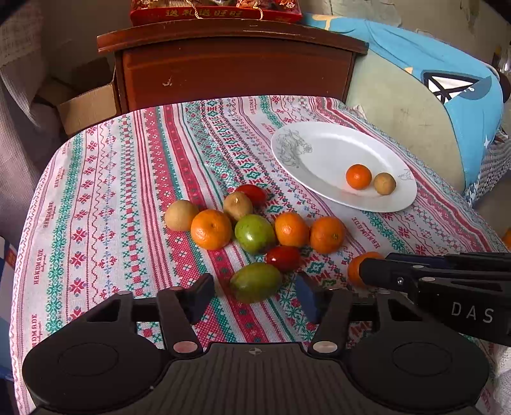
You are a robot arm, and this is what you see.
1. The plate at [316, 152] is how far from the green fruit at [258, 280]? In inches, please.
8.5 in
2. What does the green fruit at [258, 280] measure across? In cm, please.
3.5 cm
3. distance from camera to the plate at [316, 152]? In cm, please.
30.5 cm
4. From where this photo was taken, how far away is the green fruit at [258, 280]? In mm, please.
154 mm
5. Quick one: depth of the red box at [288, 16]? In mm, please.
424 mm
